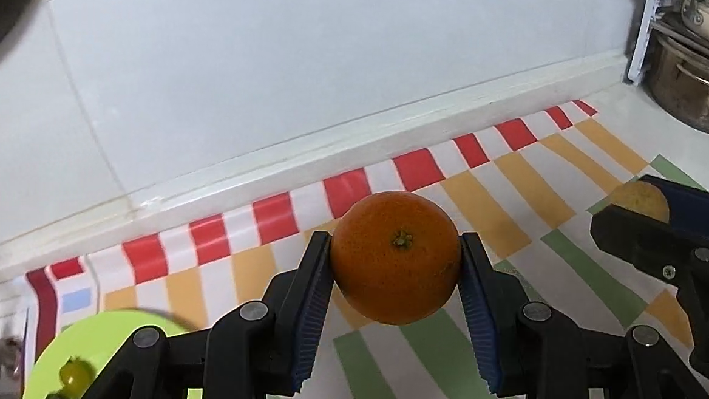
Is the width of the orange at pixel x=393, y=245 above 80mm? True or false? false
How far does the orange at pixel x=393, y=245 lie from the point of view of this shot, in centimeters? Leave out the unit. 10.2
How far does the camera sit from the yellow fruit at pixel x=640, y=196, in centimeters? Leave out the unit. 12.5
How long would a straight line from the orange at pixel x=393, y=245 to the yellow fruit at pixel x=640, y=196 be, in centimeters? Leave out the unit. 10.1
